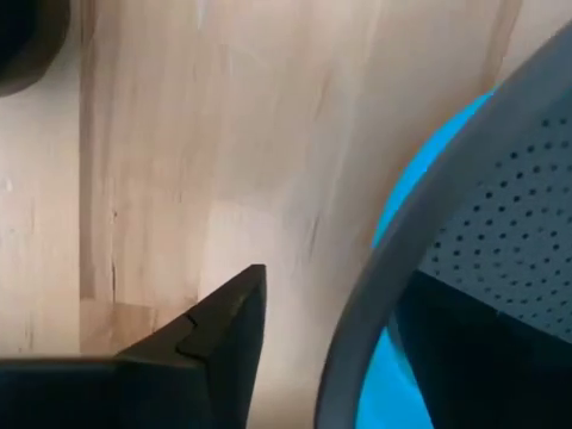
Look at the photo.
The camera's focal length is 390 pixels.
Q1. Say whether point (179, 391) is located less than 2 cm from the camera that shot this. Reply YES or NO.
A1. NO

Q2. Checking: how far is point (393, 181) from my camera right now? A rough figure will do.
A2. 14 cm

Q3. Where along the depth axis is point (379, 300), counting from the camera? A rough figure will do.
A3. 7 cm

Q4. camera distance: point (536, 343) less than point (551, 188)? Reply YES or NO.
A4. YES

Q5. Please report the distance between the lens and point (20, 198). A rough figure will do.
A5. 14 cm

Q6. Quick one: depth of point (130, 298)? A rough figure will do.
A6. 15 cm

Q7. what is distance between point (393, 181) and point (536, 343)
A rough figure will do.
A7. 9 cm

